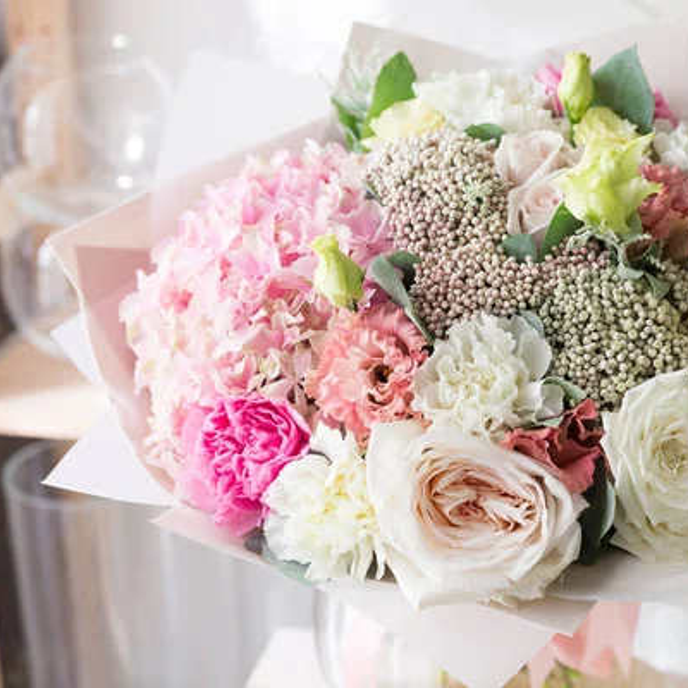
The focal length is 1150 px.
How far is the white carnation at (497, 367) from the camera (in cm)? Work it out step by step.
Endpoints: (414, 392), (563, 392)
Actual size ~ 7.2 cm
Size in pixels = 563 - 414 = 149 px
Depth = focal length * actual size / size in pixels = 1150 * 7.2 / 149 = 55.6 cm
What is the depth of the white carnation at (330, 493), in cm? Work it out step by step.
Endpoints: (323, 424), (323, 580)
Actual size ~ 7.7 cm
Size in pixels = 580 - 424 = 156 px
Depth = focal length * actual size / size in pixels = 1150 * 7.7 / 156 = 56.8 cm
